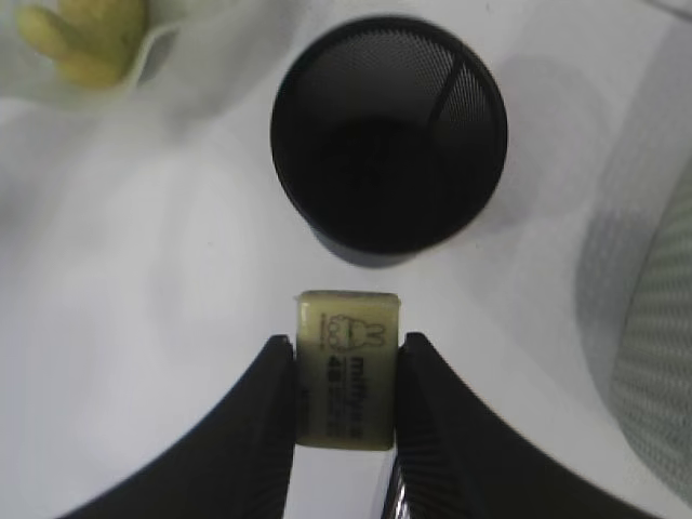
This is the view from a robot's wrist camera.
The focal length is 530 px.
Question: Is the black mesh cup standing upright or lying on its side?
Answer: The black mesh cup is standing upright.

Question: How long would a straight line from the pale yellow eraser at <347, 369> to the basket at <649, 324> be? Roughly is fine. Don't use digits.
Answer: eighteen centimetres

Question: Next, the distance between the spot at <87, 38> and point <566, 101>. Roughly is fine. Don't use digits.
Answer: twenty-four centimetres

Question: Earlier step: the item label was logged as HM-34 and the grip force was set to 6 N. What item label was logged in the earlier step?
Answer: HM-34

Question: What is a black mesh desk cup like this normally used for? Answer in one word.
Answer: Storage

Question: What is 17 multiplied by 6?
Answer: It is 102.

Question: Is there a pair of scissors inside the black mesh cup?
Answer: No, there are no scissors to be seen in the black mesh cup.

